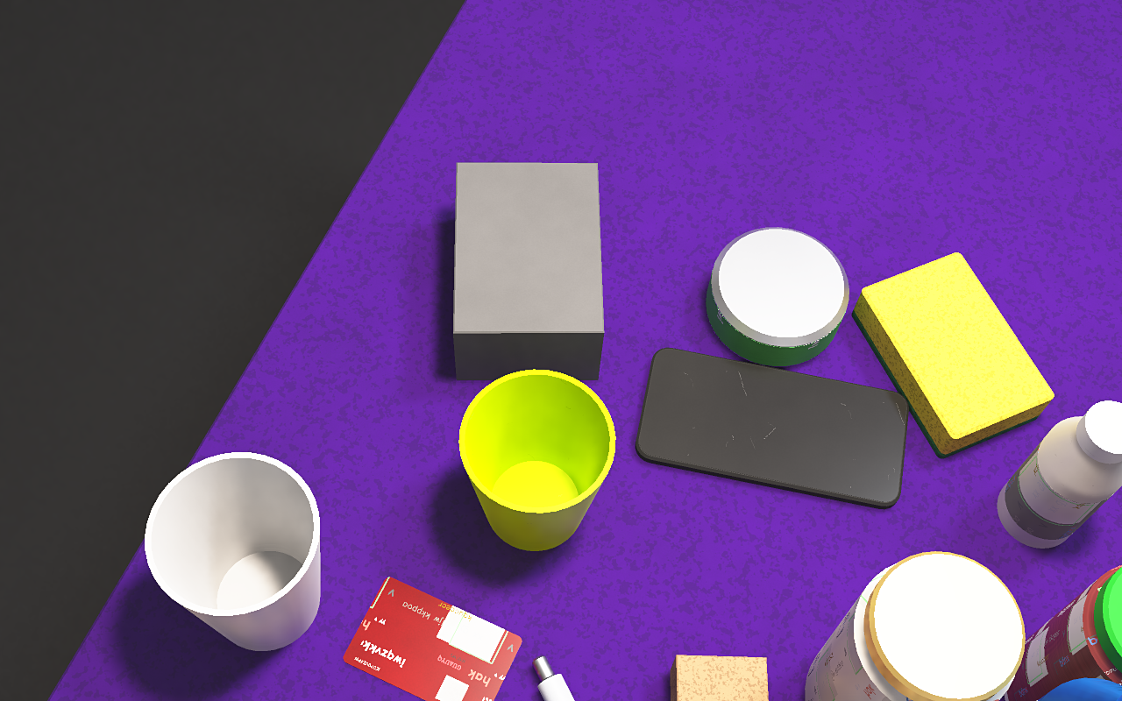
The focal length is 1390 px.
Question: What's the range from the camera to the card at pixel (431,647)? In mm, please. Roughly is fine.
Answer: 774 mm

Question: What depth does the camera see the point at (956,663) at? In mm, please. Roughly is fine.
Answer: 629 mm

Question: Say the depth of the can at pixel (777,296). In mm, please. Roughly is fine.
Answer: 846 mm

Question: What's the distance from my viewpoint to the phone at pixel (774,428)? In mm, please. Roughly is fine.
Answer: 835 mm

Question: In the actual world, the plug at pixel (550,682) is how far from the card at pixel (431,647)? In mm, please. Roughly is fine.
Answer: 71 mm

